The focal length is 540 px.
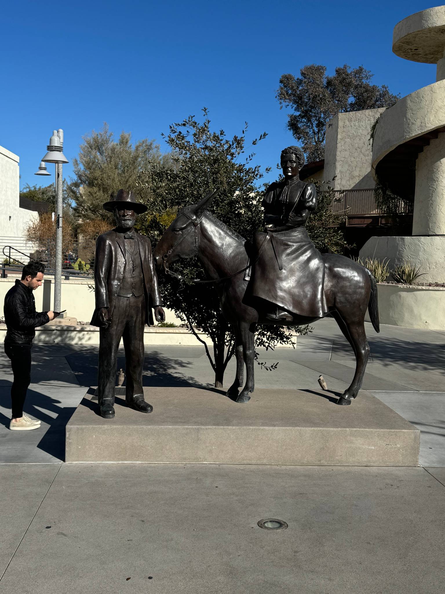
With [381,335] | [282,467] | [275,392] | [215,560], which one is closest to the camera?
[215,560]

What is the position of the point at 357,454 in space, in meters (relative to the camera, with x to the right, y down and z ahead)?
(1.26, 1.47, 5.05)

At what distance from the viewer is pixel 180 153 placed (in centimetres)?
729

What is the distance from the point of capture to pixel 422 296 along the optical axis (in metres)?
15.5

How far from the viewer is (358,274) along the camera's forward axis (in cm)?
566

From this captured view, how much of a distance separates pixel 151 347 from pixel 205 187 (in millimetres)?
6176

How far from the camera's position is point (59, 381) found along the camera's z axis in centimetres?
870

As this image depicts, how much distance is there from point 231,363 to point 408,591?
297 inches

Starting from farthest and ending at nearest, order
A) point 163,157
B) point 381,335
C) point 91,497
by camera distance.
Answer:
point 163,157 > point 381,335 > point 91,497

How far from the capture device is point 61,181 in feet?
44.7

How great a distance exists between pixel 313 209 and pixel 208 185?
1648 millimetres

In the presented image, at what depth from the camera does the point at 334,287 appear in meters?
5.62

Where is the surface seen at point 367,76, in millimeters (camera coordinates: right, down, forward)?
(11616, -17615, 43188)

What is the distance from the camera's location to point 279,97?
4344 centimetres

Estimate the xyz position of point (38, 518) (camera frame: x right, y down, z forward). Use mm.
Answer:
(-1313, 1576, 3848)

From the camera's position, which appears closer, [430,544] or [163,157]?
[430,544]

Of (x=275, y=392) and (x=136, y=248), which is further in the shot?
(x=275, y=392)

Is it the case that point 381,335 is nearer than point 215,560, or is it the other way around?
point 215,560

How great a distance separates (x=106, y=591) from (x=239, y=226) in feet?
15.0

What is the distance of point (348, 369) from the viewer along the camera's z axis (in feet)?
33.0

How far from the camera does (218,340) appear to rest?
7328 millimetres

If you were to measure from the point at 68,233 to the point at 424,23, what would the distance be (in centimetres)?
2323

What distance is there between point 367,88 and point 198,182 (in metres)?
40.7
